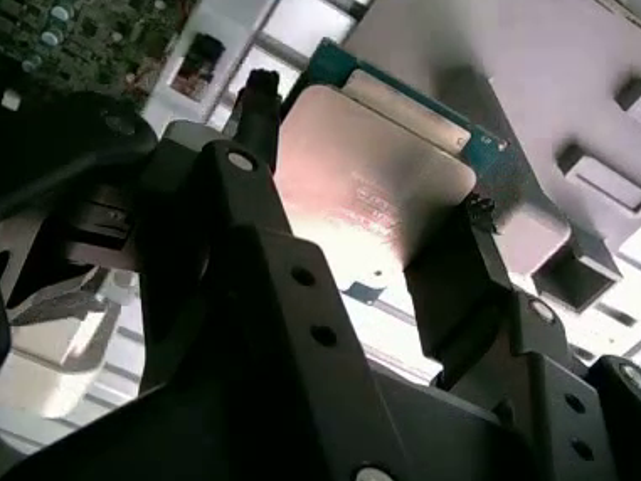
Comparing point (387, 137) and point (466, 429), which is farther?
point (387, 137)

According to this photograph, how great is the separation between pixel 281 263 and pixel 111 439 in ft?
0.101

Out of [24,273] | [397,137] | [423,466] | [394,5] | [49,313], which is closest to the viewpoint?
[423,466]

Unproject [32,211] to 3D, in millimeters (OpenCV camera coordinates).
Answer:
(-38, -4, 88)

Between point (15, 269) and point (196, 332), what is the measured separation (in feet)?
0.088

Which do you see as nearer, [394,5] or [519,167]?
[519,167]

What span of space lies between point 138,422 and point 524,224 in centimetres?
20.1

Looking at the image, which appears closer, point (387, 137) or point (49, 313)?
point (387, 137)

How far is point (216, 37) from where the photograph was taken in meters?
0.181

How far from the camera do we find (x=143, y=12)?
12.79 inches

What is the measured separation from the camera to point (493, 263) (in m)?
0.132

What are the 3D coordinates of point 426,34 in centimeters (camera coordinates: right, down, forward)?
(5.5, -10.8, 34.6)

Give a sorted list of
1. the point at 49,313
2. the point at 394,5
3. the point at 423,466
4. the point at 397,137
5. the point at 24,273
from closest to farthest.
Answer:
the point at 423,466 < the point at 24,273 < the point at 397,137 < the point at 49,313 < the point at 394,5

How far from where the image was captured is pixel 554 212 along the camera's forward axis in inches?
9.82

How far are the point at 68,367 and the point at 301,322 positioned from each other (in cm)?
21.1

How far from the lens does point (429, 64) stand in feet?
1.165

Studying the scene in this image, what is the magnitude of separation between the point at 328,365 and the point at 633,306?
17.44 inches

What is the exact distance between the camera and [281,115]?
0.134m

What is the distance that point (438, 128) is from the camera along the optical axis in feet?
0.453

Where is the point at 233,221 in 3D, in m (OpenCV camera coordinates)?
(-0.012, -0.003, 0.093)

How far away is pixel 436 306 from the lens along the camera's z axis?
0.140 meters

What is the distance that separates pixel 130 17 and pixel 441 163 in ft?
0.800

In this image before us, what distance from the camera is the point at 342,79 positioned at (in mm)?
135
